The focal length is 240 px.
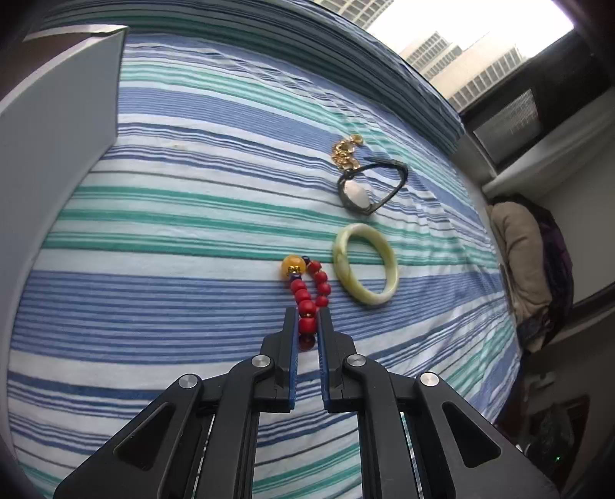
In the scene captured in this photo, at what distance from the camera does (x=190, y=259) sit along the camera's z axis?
14.1 cm

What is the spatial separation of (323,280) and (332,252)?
41mm

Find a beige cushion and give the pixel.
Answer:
(519, 261)

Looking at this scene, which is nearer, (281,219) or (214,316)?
(214,316)

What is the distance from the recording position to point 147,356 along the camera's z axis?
4.08 inches

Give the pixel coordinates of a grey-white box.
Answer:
[58,115]

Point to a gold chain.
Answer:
[346, 152]

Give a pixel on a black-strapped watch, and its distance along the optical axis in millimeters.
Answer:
[369,188], 277 millimeters

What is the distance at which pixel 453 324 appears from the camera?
0.275 m

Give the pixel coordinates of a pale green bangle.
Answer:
(365, 265)

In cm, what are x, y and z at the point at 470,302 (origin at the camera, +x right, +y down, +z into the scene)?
(28.6, 8.4, 33.2)

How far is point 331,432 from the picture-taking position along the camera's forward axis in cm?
13.8

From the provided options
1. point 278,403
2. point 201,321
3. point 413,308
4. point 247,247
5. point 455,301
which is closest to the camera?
point 278,403

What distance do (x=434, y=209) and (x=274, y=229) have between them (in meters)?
0.313

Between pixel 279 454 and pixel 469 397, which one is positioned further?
pixel 469 397

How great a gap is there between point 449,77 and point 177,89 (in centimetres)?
91.2

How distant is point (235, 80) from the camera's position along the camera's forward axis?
24.0cm

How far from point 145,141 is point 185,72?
142 millimetres

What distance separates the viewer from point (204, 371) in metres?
0.118

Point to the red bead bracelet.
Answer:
[309, 292]

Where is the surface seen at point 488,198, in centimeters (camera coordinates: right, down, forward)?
(90.3, -27.3, 88.8)

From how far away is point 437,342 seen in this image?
0.240 m

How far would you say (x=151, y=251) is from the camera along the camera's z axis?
128 millimetres
